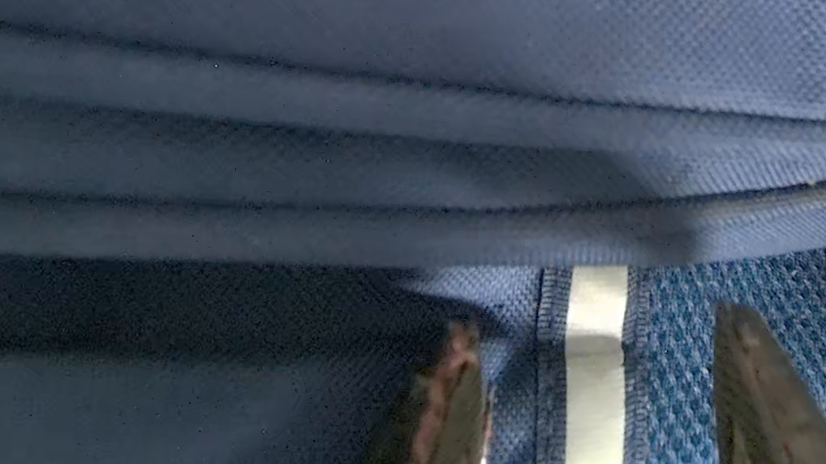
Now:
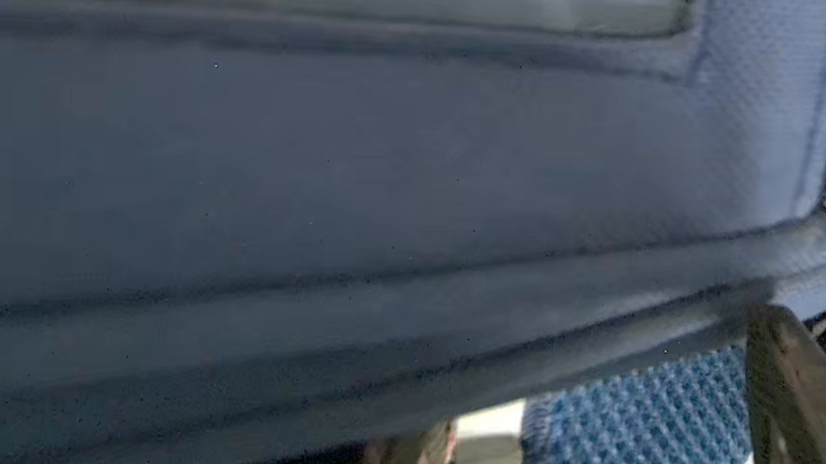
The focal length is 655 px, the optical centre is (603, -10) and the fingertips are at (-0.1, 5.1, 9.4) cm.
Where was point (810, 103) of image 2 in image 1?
out of view
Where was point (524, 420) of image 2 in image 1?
[625, 325]
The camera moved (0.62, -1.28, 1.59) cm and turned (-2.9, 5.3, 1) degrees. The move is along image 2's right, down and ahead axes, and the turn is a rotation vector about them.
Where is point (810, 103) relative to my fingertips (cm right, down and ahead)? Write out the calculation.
Same point in image 1: out of view, so can't triangulate
Estimated depth ≈ 8.6 cm
Right of the camera = (x − centre x) × depth / focal length = (810 − 603) × 8.6 / 655 = 2.7 cm
Down from the camera = (y − centre y) × depth / focal length = (103 − (-10)) × 8.6 / 655 = 1.5 cm
Offset = (right, down, depth) − fingertips = (2.7, 1.5, 8.6) − (-0.1, 5.1, 9.4) = (2.8, -3.6, -0.8) cm
Between the fingers? no
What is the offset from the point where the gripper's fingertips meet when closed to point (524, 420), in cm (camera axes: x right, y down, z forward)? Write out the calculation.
Same point in image 1: (625, 325)
Lens distortion: small
Corrected for the turn = (625, 325) rotated by (2.9, -5.3, -1) degrees = (570, 285)
Parallax in y = 285 − 420 = -135 px
Pixels from centre = 285 − (-10) = 295 px
Depth = (focal length × move down − pixels from centre × move ahead) / parallax = (655 × (-1.28) − 295 × 1.59) / (-135) = (-838.4 − 469.05) / (-135) = -1307.45 / (-135) = 9.7 cm
Right of the camera ≈ -1.2 cm
Down from the camera ≈ 6.0 cm
Offset = (right, down, depth) − fingertips = (-1.2, 6.0, 9.7) − (-0.1, 5.1, 9.4) = (-1.1, 0.9, 0.3) cm
Between the fingers? yes
